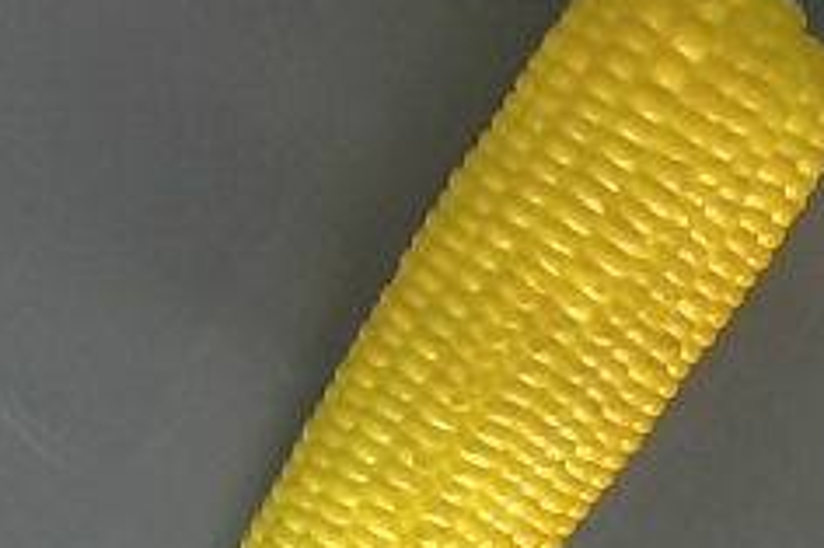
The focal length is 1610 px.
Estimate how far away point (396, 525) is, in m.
0.255
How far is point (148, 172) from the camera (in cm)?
29.1
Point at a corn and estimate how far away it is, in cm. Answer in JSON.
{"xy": [626, 197], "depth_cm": 24.9}
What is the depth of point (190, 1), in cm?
28.9
